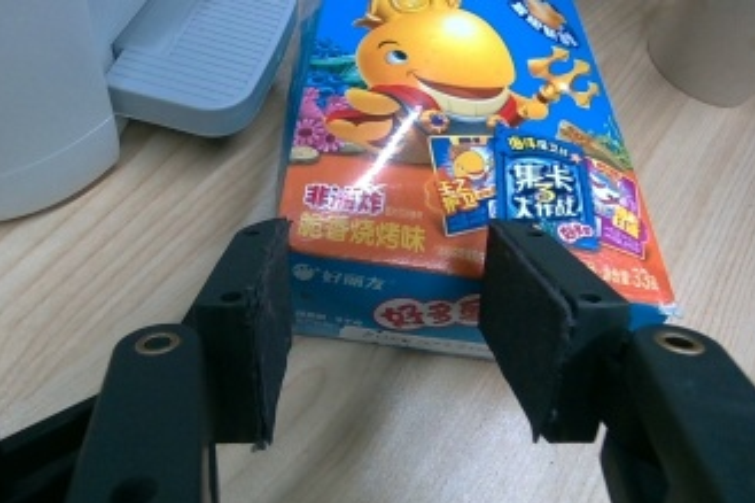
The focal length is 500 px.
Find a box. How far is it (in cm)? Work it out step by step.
Location: (453, 127)
Edge pixels: (283, 178), (634, 178)
Size in pixels = 634 - 283 = 351 px
Real size: about 9.3 cm
Depth = focal length * real size / size in pixels = 500 * 9.3 / 351 = 13.2 cm
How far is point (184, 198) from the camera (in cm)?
15.1
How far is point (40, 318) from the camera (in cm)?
12.7
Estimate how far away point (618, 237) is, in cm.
11.9
